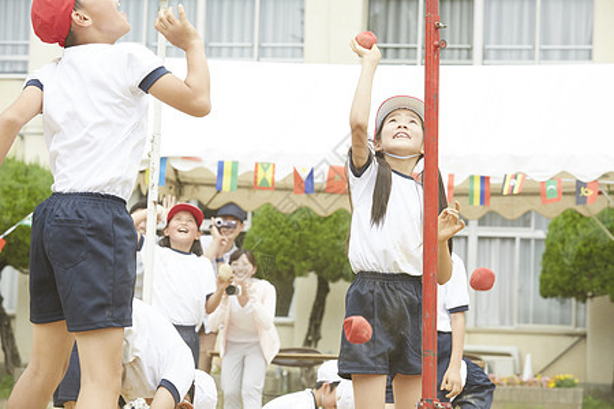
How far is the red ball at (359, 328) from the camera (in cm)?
493.0
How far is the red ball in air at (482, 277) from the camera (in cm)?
556.4
